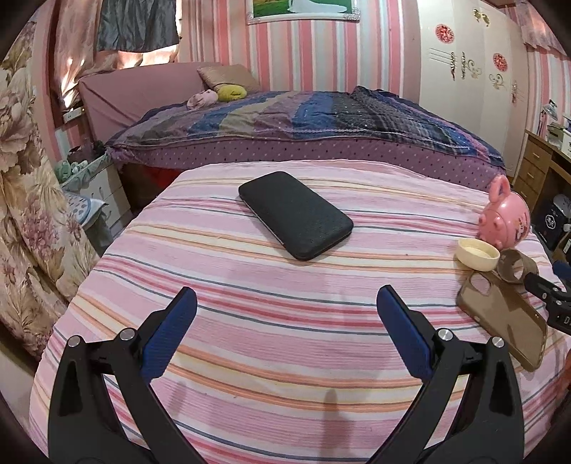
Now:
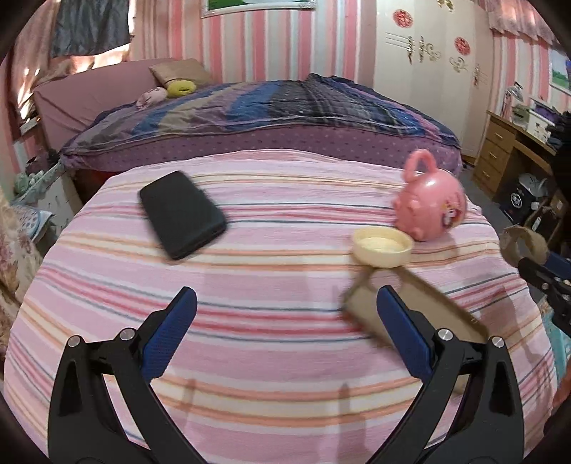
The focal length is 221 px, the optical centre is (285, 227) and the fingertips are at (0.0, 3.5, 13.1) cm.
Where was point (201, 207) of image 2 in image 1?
[323, 209]
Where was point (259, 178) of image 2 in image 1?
[363, 187]
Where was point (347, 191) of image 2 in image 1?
[437, 206]
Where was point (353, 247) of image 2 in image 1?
[456, 255]
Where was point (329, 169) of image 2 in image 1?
[418, 184]
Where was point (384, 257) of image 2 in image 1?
[483, 263]
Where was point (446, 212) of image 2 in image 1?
[518, 228]
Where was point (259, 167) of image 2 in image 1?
[361, 177]
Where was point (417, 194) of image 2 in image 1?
[499, 212]
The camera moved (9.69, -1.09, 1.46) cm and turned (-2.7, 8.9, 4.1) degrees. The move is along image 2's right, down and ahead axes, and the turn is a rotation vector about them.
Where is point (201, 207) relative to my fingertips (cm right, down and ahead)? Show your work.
In image 1: (323, 209)
Lens distortion: small
Corrected for the turn = (323, 209) rotated by (2.7, -8.9, -4.1) degrees = (287, 197)
Parallax in x = 287 - 201 = 86 px
Pixels from centre = 287 - 285 = 2 px
Depth = (focal length * move right - pixels from centre * move ahead) / parallax = (221 * 9.69 - 2 * 1.46) / 86 = (2141.49 - 2.92) / 86 = 2138.57 / 86 = 24.9 cm
Right of the camera ~ -9.9 cm
Down from the camera ~ -2.4 cm
Offset = (right, down, depth) - fingertips = (-9.9, -2.4, 24.9) - (0.0, 3.5, 13.1) = (-9.9, -5.9, 11.8) cm
Would closing now pinch that exact spot? no
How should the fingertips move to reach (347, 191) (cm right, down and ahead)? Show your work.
In image 1: (437, 206)
Lens distortion: too large to triangulate
Depth ~ 28.1 cm
Right of the camera ~ 8.1 cm
Down from the camera ~ -4.7 cm
Offset = (right, down, depth) - fingertips = (8.1, -4.7, 28.1) - (0.0, 3.5, 13.1) = (8.1, -8.2, 15.0) cm
Would closing now pinch that exact spot? no
